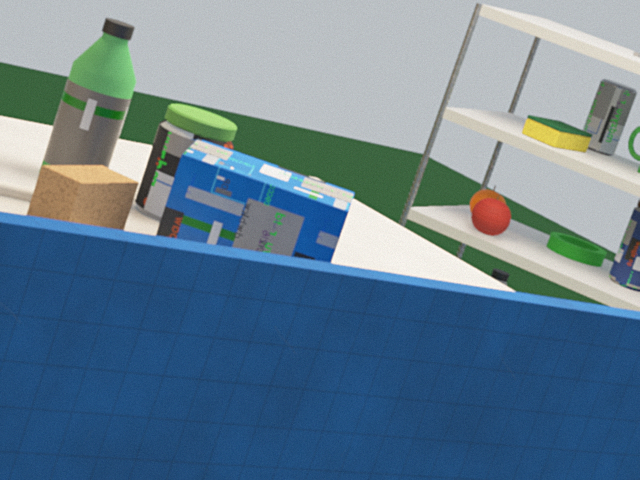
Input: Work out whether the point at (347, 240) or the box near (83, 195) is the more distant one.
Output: The point at (347, 240) is further away.
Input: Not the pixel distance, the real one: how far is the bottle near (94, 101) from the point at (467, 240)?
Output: Roughly 136 cm.
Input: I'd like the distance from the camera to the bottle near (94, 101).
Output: Estimated at 176 cm.
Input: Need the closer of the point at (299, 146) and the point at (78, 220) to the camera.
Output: I'd say the point at (78, 220).
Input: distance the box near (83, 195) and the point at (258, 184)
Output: Roughly 15 cm in a straight line.
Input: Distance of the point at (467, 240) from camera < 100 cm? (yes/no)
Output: No
